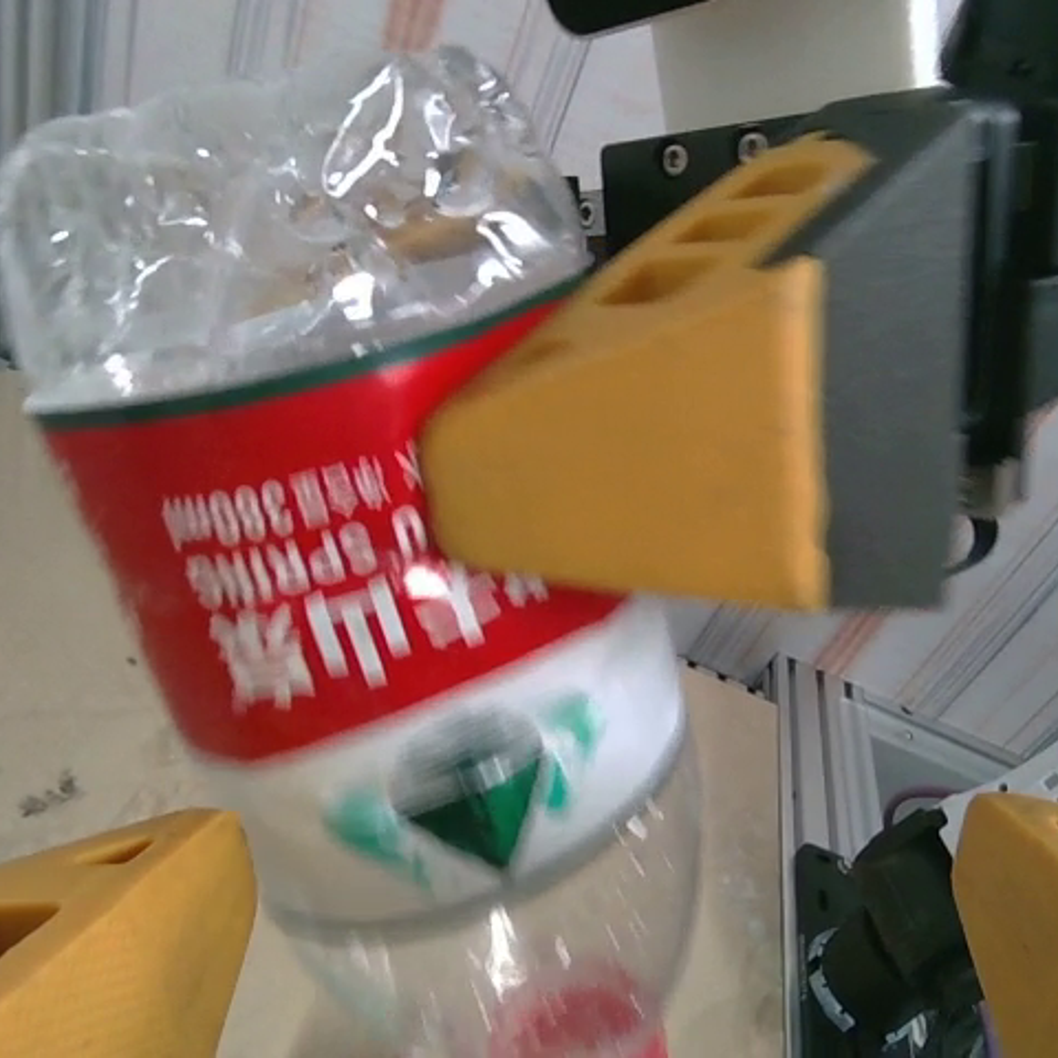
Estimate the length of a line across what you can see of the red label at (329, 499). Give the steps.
Physical size ≈ 3.5 cm
Edge pixels: (300, 373), (381, 718)
Size in pixels = √((381 - 300)² + (718 - 373)²) = 354 px
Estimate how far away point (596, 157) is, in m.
0.612
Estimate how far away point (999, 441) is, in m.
0.128
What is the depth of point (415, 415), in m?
0.079
